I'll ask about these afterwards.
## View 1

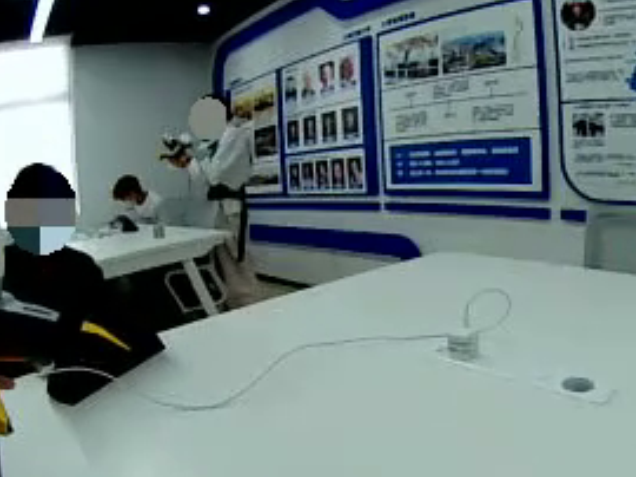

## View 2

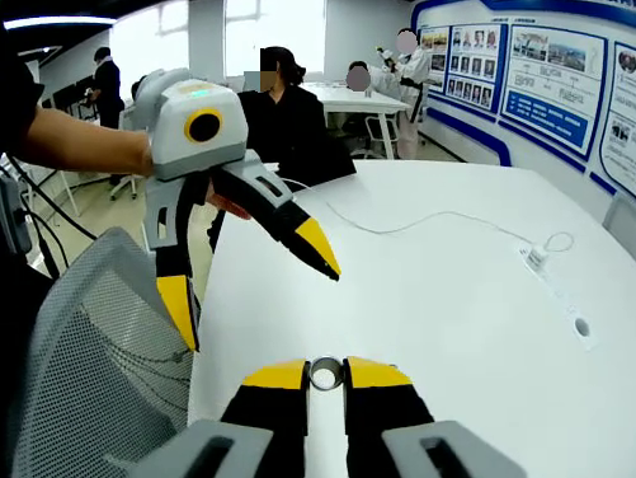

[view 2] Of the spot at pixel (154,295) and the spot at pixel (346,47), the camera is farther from the spot at pixel (346,47).
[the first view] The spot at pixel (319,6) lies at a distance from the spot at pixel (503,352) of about 3.45 meters.
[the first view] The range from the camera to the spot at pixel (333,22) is 3.38 meters.
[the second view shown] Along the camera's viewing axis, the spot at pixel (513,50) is 1.59 meters out.
